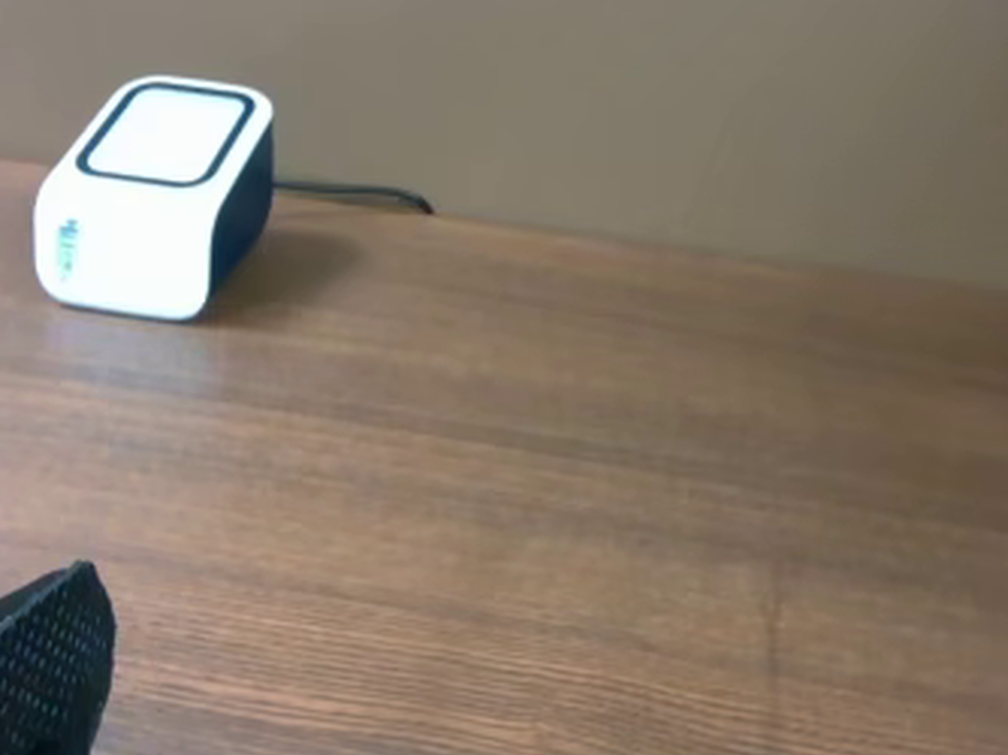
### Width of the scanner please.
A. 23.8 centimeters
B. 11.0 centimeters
B

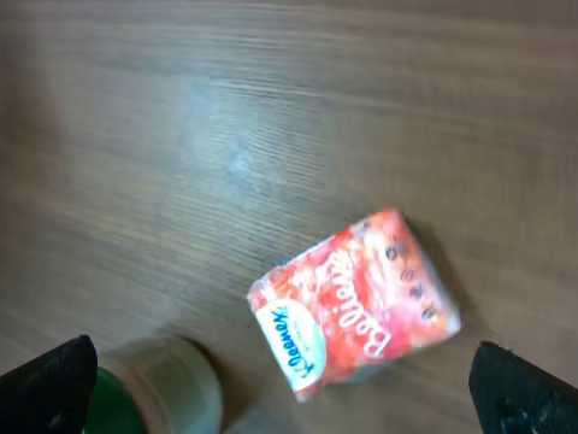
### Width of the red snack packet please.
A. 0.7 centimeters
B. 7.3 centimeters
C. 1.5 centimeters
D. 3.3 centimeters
B

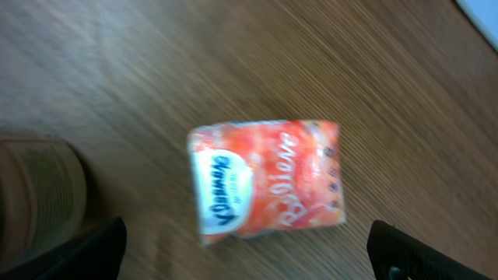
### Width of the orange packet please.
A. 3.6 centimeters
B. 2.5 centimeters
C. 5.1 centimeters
C

